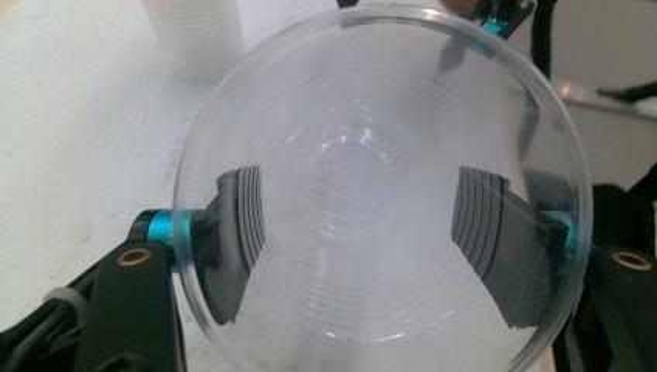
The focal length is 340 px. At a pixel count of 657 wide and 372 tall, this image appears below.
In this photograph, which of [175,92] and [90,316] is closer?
[90,316]

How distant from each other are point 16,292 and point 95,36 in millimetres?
252

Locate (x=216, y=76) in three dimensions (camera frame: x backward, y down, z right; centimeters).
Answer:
(-30.0, -9.8, -10.1)

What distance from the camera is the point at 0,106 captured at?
0.923 ft

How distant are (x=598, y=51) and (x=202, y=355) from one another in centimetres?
142.7

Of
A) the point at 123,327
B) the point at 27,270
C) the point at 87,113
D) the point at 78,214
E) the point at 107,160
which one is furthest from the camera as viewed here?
the point at 87,113

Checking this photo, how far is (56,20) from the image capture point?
0.342 meters

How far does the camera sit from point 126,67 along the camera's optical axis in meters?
0.311

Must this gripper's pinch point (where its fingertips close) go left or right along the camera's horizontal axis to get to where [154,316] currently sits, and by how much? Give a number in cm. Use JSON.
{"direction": "left", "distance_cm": 3.9}

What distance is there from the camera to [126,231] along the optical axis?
0.228m

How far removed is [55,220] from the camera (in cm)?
23.0

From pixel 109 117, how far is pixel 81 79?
2.29 inches

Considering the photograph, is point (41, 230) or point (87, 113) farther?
point (87, 113)

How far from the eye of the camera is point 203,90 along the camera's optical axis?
30.0 cm

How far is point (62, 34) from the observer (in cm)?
33.1

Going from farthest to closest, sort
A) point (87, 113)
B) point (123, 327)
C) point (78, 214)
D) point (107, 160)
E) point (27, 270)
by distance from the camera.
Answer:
point (87, 113) > point (107, 160) > point (78, 214) > point (27, 270) > point (123, 327)

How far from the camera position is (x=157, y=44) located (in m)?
0.329

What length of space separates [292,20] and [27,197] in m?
0.281

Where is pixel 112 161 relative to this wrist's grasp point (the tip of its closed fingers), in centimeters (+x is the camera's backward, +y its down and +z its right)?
(-14.3, -2.6, -17.6)

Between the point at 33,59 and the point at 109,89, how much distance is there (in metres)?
0.088

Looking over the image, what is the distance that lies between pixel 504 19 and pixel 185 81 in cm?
25.8

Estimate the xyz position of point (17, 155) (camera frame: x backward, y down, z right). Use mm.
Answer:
(-257, -23, -239)

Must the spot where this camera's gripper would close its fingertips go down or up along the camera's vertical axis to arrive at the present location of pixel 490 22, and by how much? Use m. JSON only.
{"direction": "up", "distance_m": 0.099}

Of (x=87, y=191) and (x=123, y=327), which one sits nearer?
(x=123, y=327)

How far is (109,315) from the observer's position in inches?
2.16

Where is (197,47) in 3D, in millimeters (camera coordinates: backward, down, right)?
(-271, -112, -106)

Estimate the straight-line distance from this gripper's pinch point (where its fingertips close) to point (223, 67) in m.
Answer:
0.235
